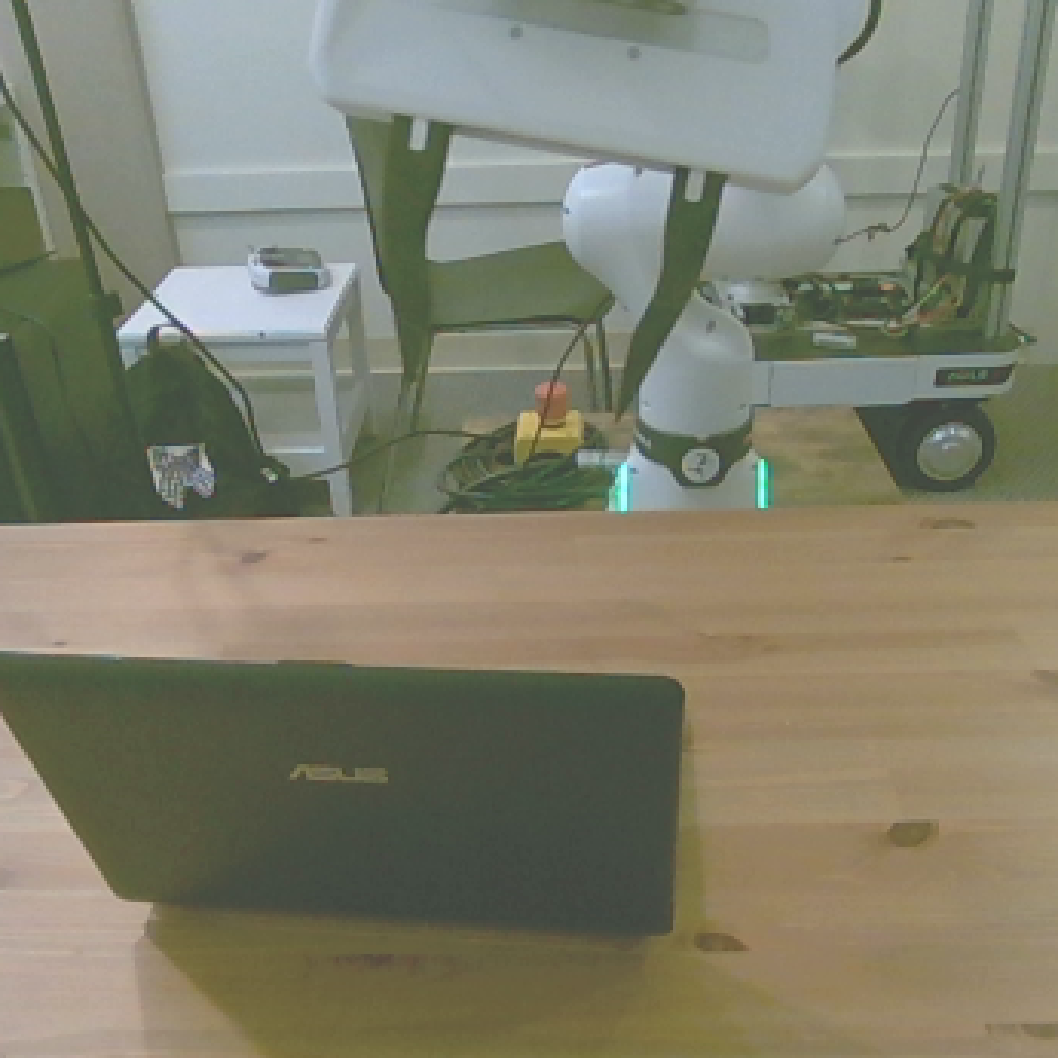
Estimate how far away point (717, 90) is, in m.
0.434
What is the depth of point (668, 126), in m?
0.438
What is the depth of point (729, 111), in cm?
43.5
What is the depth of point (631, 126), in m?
0.439
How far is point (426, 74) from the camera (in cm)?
44.3
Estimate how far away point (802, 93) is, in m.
0.431
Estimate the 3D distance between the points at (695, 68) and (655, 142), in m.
0.028
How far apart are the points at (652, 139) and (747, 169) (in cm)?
3.7
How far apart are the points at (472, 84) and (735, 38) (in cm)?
9.6
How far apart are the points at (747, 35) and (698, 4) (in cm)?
2.1
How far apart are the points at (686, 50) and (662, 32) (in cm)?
1.2
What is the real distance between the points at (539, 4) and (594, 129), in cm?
4.8
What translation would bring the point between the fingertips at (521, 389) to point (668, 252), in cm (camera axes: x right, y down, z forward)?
5.6, -4.7, -2.7
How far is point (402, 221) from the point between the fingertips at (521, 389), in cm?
7.9
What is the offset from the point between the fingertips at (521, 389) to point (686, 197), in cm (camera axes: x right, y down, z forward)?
6.2, -6.6, -3.2
